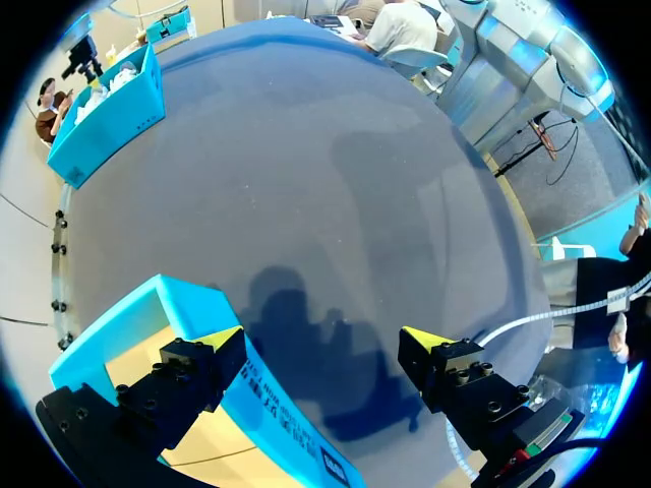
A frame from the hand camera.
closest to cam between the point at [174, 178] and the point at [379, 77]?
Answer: The point at [174, 178].
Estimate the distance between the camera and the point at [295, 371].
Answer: 9.5 inches.
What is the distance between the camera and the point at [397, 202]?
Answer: 12.8 inches.
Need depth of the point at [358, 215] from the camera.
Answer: 12.2 inches.
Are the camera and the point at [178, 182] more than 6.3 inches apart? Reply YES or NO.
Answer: YES.
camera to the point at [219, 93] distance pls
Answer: 13.5 inches.
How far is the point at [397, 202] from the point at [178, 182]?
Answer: 14.1 inches.
